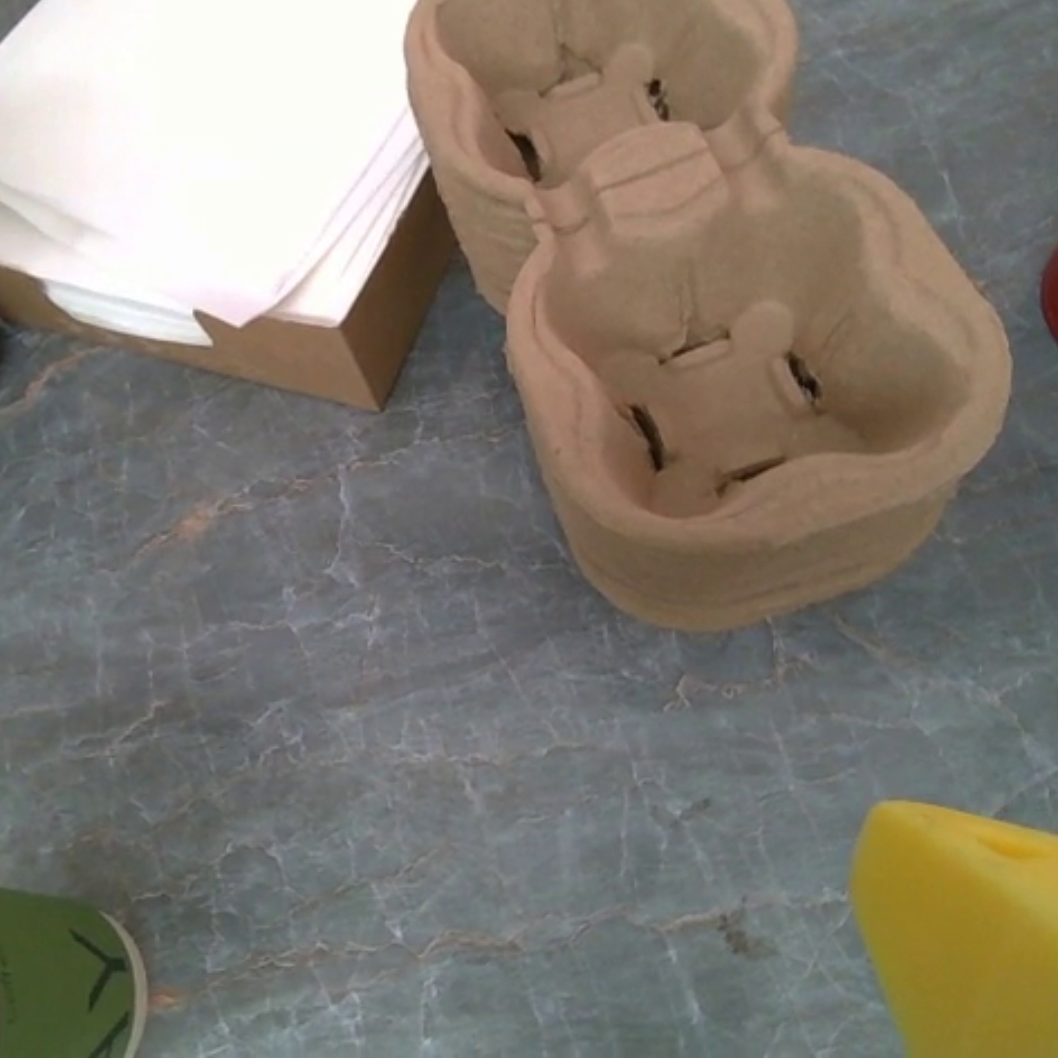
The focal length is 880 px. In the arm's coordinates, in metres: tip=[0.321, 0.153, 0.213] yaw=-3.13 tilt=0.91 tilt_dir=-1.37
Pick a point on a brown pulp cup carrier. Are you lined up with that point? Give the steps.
Brown pulp cup carrier: pixel (738, 411)
Where the gripper would land if lowered straight down: (564, 890)
Gap right in the image ≈ 0.063 m
Gap up in the image ≈ 0.122 m
Image right, in the arm's axes = (cos(yaw), sin(yaw)) = (cos(-3.13), sin(-3.13)) = (-1.000, -0.012)
Image up, in the arm's axes = (-sin(yaw), cos(yaw)) = (0.012, -1.000)
Move = gap right · image right + gap up · image up = 0.063 · (-1.000, -0.012) + 0.122 · (0.012, -1.000) = (-0.062, -0.123) m
Target = tip + move = (0.321, 0.153) + (-0.062, -0.123) = (0.259, 0.030) m
Length of the move = √((-0.062)² + (-0.123)²) = 0.138 m
Lined up (within 0.02 m)? 0.138 ≥ 0.02, so no
